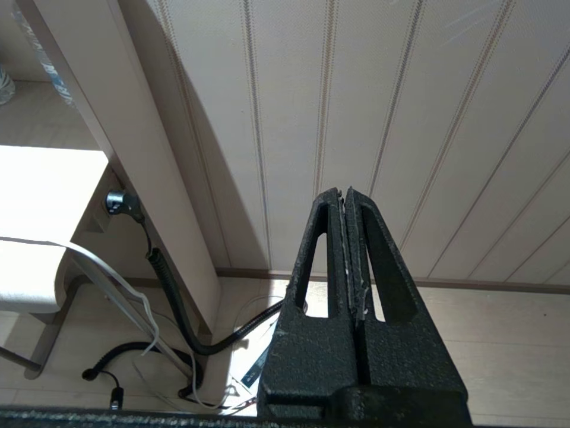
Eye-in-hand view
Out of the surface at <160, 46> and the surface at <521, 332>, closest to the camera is the surface at <160, 46>.
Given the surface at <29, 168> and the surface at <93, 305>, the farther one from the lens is the surface at <93, 305>.
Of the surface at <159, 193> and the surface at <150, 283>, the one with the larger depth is the surface at <150, 283>.
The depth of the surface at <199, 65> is 65cm.
